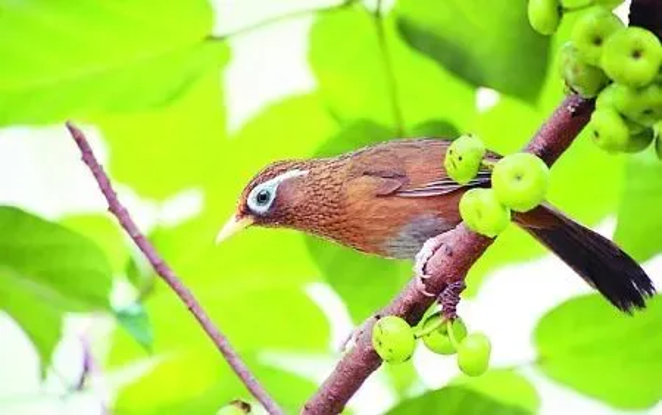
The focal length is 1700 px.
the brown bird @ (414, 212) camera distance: 844 millimetres
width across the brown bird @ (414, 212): 60 millimetres
